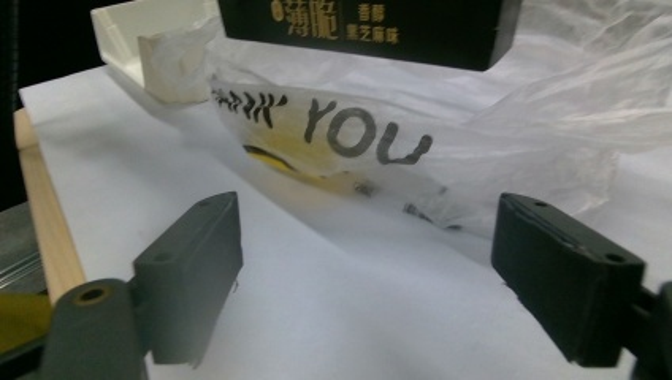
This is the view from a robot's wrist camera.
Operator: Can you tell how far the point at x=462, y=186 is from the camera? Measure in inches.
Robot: About 7.1in
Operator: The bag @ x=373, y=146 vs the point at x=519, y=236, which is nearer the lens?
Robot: The point at x=519, y=236
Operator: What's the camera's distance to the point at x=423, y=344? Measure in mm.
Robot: About 149mm
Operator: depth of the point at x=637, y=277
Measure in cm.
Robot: About 6.2cm
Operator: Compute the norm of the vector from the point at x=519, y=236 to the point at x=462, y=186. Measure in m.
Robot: About 0.100m
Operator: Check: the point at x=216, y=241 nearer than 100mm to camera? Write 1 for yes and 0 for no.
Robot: 1
